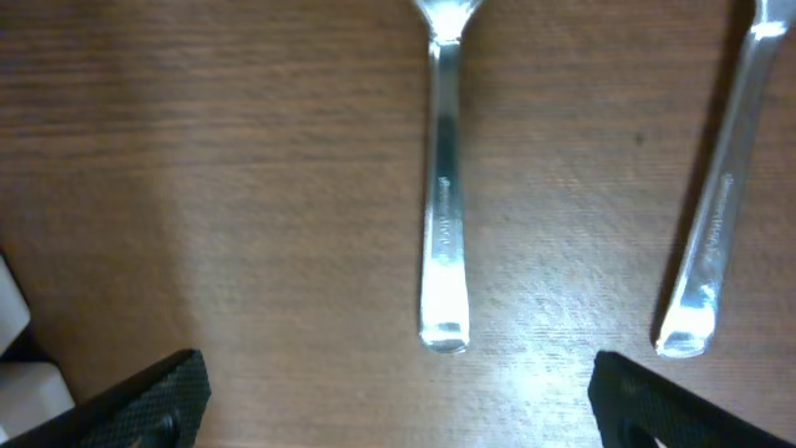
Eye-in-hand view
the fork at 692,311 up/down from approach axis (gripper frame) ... down by 0.024 m
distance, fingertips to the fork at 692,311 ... 0.128 m
